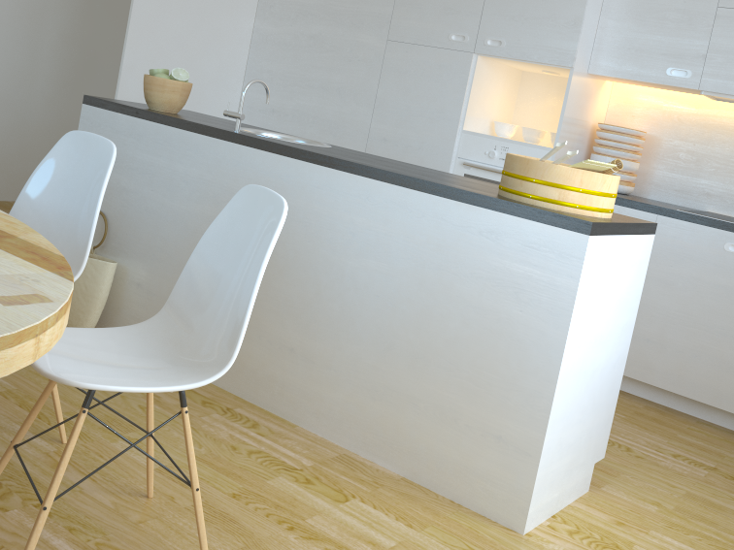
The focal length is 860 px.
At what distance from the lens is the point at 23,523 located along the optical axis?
86.2 inches

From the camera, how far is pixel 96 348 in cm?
212

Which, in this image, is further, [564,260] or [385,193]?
[385,193]

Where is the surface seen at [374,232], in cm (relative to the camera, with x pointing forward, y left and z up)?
(288, -2, 14)

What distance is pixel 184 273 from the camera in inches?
89.4

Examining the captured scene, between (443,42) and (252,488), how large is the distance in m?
3.00

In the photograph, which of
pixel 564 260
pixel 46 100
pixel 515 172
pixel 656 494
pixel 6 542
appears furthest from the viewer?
pixel 46 100

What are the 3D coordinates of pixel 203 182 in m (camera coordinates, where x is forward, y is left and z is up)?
(3.35, 0.63, 0.36)

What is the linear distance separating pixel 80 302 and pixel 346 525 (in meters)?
1.68

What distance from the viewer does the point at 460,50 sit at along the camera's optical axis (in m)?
4.69

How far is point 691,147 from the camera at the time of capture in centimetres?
454

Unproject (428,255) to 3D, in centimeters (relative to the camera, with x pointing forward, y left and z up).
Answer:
(275, -20, 6)

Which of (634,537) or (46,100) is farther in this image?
(46,100)

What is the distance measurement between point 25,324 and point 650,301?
11.1 feet

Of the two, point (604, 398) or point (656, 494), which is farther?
point (656, 494)

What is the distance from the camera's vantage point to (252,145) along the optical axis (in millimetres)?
3186

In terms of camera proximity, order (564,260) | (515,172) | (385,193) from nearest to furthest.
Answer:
(564,260), (515,172), (385,193)

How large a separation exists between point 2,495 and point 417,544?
108 centimetres

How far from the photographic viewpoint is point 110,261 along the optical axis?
363 centimetres

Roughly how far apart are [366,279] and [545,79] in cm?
264

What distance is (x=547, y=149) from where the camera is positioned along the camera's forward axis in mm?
4431

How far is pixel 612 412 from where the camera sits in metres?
3.01

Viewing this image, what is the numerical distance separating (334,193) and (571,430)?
1102 mm
